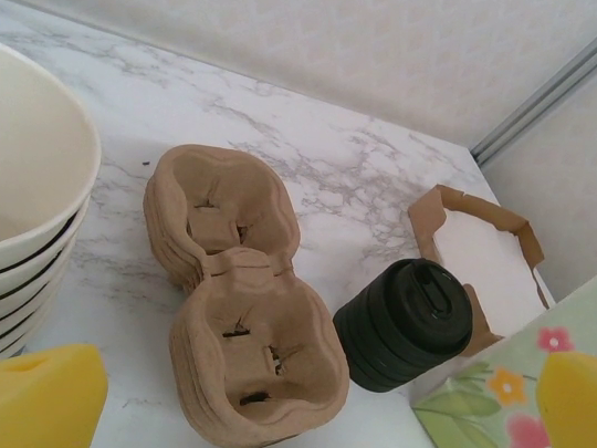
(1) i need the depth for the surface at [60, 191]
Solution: 15.4 centimetres.
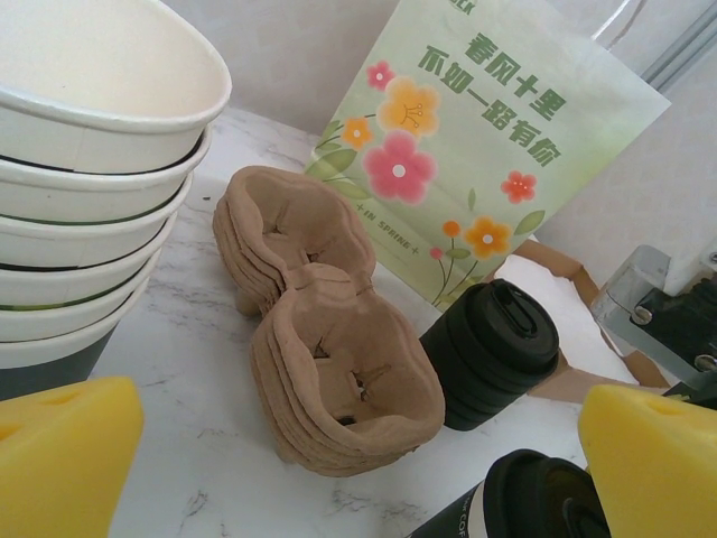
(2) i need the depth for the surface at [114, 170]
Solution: 10.3 centimetres.
